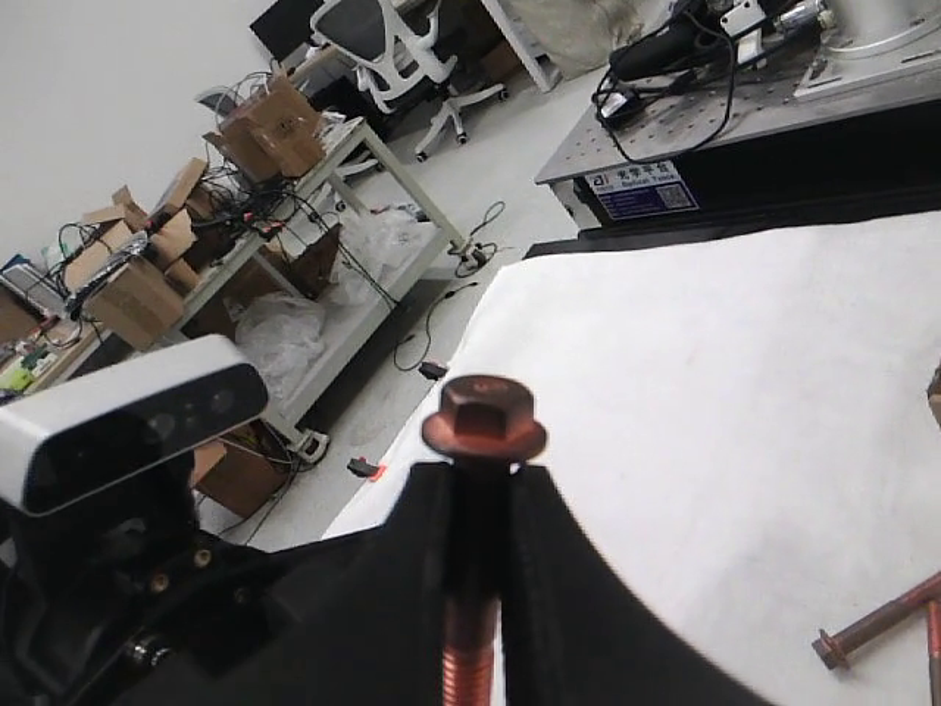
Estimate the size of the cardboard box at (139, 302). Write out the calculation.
Real span ≈ 18.8 cm
Opposite edges: (113, 330), (163, 279)
Apparent span = sqrt((163 - 113)^2 + (330 - 279)^2) = 71 px
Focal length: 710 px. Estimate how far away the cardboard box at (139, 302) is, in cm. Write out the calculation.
Depth = focal length * real span / apparent span = 710 * 18.8 / 71 = 188.0 cm
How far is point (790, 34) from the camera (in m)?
0.636
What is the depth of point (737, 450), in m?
0.462
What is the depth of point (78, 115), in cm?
344.5
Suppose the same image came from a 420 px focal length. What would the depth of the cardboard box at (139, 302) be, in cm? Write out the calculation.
Depth = focal length * real span / apparent span = 420 * 18.8 / 71 = 111.2 cm
